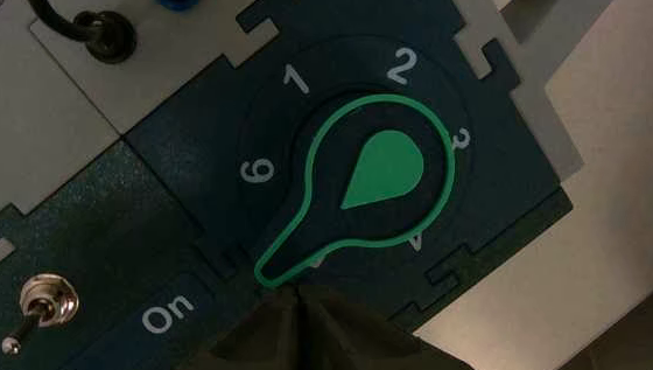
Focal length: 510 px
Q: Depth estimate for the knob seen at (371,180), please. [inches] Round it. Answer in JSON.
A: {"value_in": 5}
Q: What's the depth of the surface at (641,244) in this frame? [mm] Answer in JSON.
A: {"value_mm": 300}
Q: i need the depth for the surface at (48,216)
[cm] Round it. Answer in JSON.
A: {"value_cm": 14}
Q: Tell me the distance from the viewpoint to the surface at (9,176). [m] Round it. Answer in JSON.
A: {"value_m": 0.13}
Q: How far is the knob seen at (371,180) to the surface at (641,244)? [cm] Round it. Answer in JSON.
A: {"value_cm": 23}
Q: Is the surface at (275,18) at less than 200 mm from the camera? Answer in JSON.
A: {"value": true}
